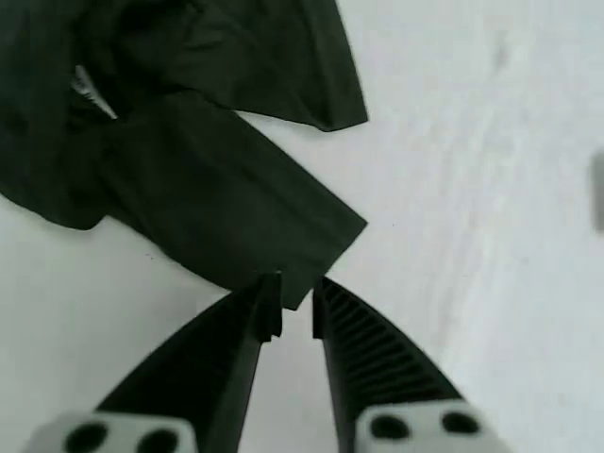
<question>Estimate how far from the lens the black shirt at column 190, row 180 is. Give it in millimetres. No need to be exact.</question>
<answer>223 millimetres</answer>
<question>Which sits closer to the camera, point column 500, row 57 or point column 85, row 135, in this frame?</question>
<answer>point column 500, row 57</answer>
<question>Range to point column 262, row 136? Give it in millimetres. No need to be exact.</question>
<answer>215 millimetres</answer>
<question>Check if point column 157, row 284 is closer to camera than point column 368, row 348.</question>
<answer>nope</answer>
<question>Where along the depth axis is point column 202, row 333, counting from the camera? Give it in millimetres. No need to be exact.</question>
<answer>103 millimetres</answer>
